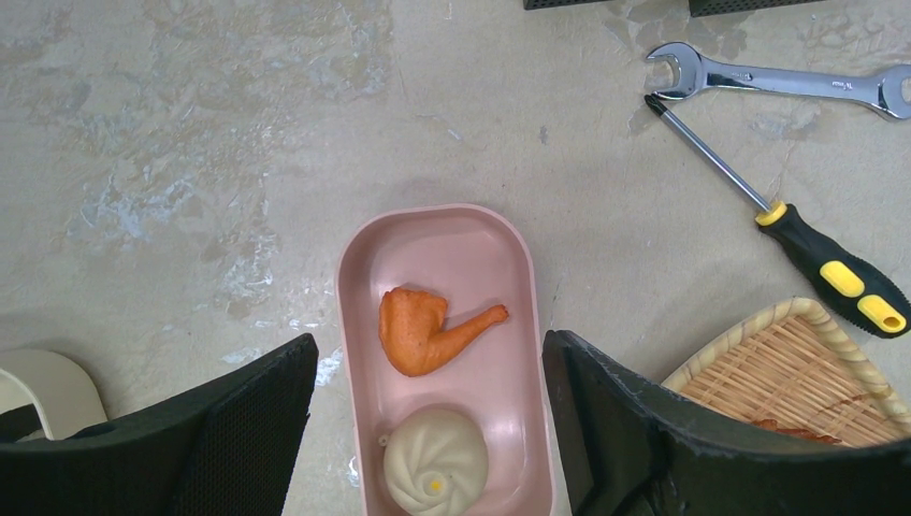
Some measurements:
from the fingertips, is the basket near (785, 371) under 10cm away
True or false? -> false
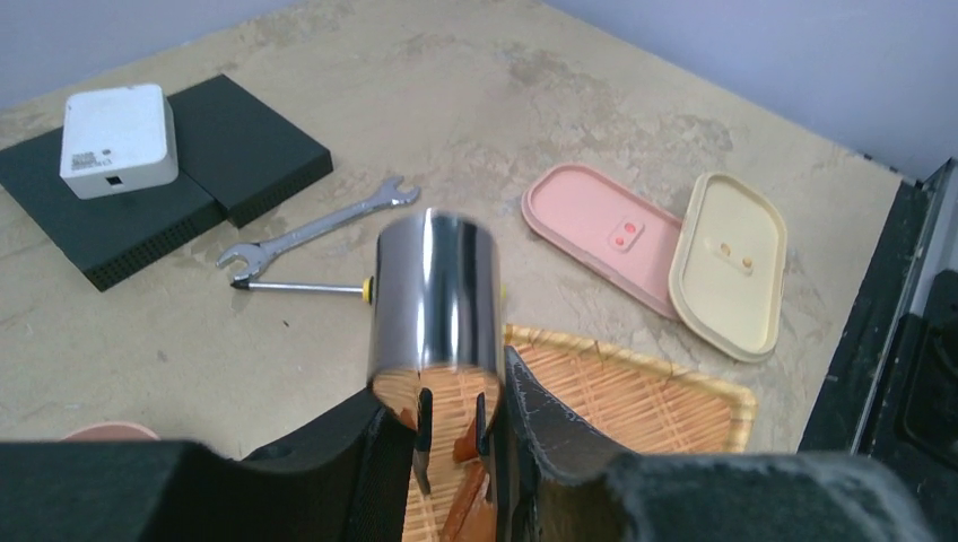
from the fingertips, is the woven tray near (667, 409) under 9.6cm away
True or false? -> false
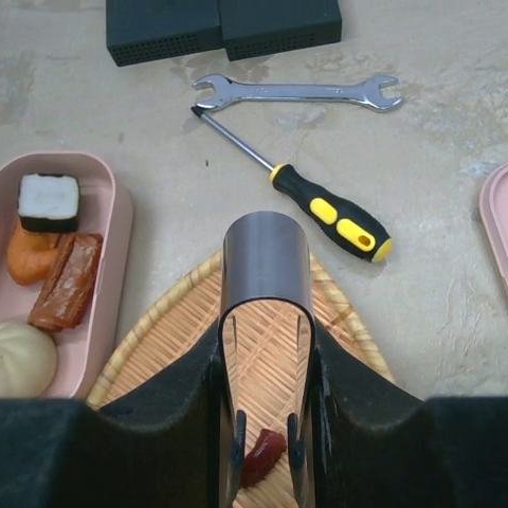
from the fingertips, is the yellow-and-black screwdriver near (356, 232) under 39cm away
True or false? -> true
